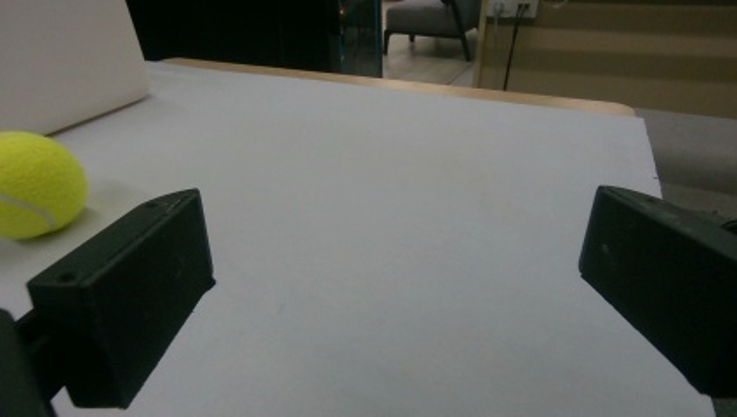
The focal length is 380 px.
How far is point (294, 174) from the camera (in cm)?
30.4
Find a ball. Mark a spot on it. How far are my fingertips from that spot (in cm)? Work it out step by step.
Where the fingertips would meet: pixel (397, 230), depth ≈ 11.2 cm
Ball: pixel (37, 185), depth ≈ 22.1 cm
Ahead = object depth − fingertip depth = 22.1 − 11.2 = 10.9 cm
Right of the fingertips ≈ -20.4 cm
Down from the fingertips ≈ -2.0 cm
Straight-line distance = √(ahead² + right² + down²) = √(10.9² + (-20.4)² + (-2.0)²) = 23.2 cm
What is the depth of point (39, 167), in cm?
22.3
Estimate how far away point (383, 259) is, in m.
0.215
